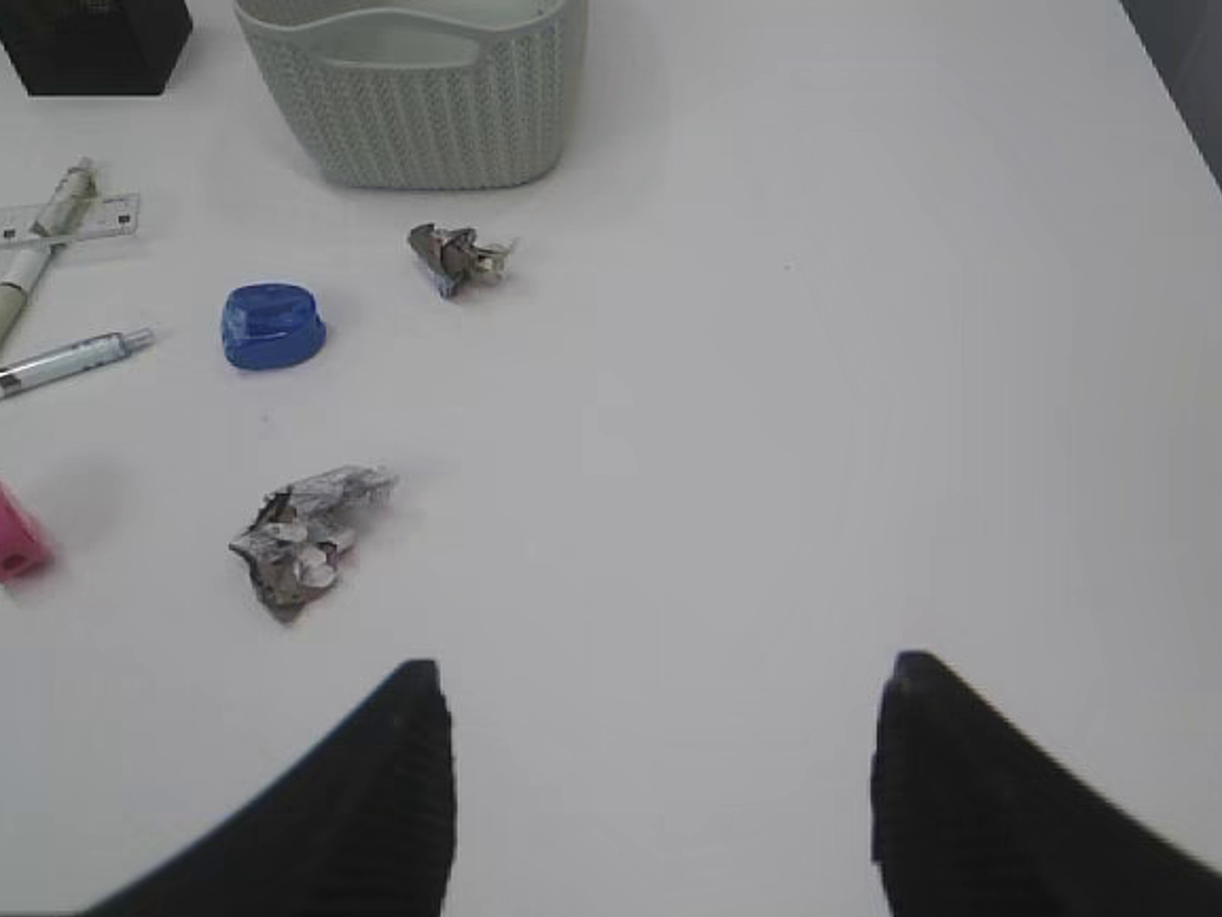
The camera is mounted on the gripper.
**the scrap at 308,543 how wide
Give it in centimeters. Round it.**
3

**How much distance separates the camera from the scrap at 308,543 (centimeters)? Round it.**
38

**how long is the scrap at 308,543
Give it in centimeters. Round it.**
6

